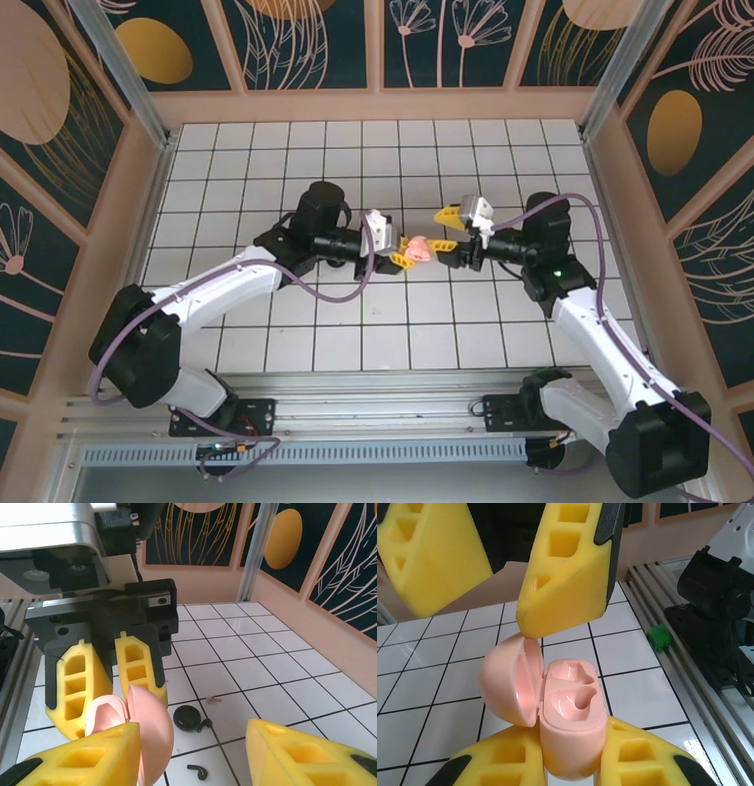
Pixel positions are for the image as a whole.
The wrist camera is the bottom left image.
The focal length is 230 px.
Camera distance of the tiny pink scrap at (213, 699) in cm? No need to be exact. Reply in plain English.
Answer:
Around 46 centimetres.
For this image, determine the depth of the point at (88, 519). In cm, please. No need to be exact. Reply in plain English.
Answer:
It's about 9 centimetres away.
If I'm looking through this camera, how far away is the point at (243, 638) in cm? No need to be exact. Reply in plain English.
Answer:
67 centimetres or so.
